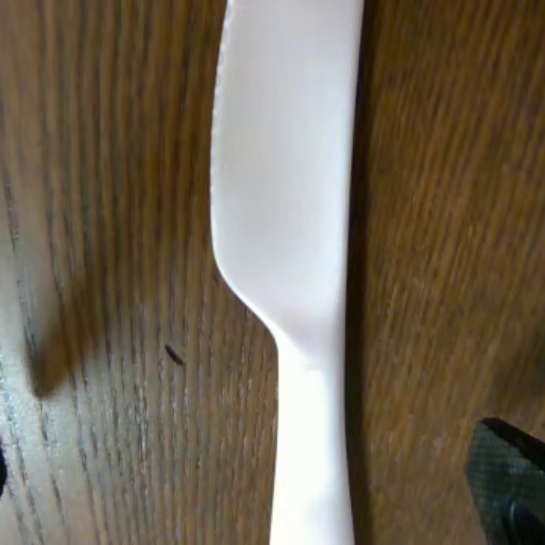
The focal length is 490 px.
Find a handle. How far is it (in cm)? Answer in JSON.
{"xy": [309, 506], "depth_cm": 11.2}
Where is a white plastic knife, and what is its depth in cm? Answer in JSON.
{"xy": [289, 40], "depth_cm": 7.1}
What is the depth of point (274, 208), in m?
0.08
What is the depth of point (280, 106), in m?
0.07
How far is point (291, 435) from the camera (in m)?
0.10
